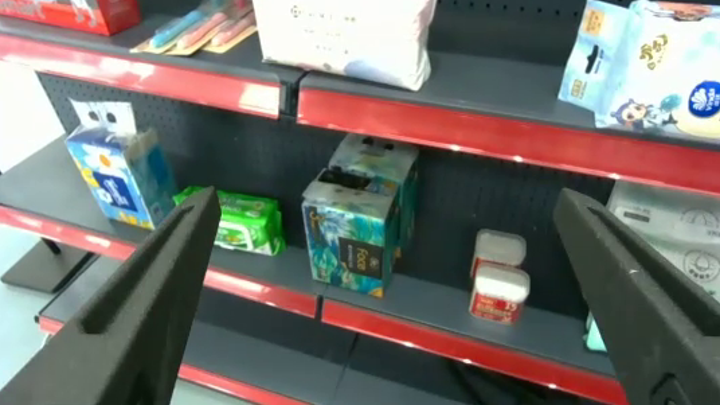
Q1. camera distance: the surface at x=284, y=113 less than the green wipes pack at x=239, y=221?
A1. yes

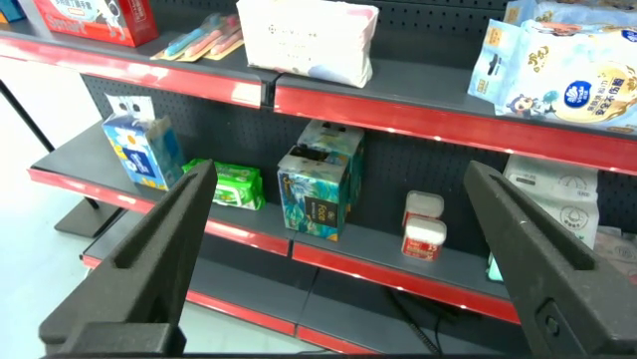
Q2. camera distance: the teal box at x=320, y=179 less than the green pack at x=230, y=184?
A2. yes

